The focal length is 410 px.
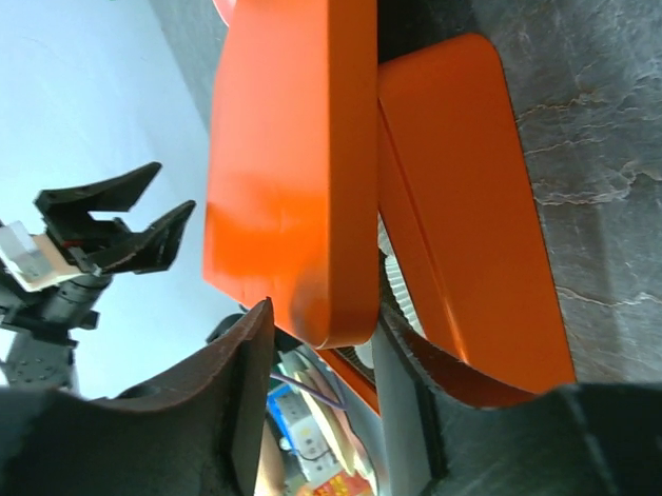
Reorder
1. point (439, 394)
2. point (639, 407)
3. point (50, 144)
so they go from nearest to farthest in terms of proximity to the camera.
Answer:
point (639, 407) < point (439, 394) < point (50, 144)

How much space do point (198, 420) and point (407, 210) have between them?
0.091m

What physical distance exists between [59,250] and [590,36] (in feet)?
1.455

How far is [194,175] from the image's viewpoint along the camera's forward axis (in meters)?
0.829

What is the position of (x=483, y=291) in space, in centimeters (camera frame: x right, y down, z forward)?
(5.5, 1.6, 14.9)

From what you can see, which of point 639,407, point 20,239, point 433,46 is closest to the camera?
point 639,407

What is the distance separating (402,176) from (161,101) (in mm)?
780

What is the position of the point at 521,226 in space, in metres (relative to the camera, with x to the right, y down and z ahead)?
(0.070, -0.008, 0.152)

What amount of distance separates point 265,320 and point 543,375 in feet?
0.386

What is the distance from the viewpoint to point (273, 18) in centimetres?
17.3

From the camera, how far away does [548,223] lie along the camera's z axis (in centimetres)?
15.4

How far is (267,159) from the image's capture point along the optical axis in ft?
0.586

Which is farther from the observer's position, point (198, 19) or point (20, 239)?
point (198, 19)

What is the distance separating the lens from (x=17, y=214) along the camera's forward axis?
28.55 inches

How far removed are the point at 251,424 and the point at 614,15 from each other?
0.457 ft

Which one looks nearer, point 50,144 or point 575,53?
point 575,53

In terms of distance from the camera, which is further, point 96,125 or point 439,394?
point 96,125

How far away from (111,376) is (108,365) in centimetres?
2.5

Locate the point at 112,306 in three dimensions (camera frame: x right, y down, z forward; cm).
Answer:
(-43.6, 11.8, 81.3)

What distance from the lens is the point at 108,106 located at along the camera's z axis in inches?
29.55

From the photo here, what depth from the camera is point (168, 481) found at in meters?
0.058

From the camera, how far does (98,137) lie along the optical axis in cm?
75.3

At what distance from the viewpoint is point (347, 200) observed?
0.374ft
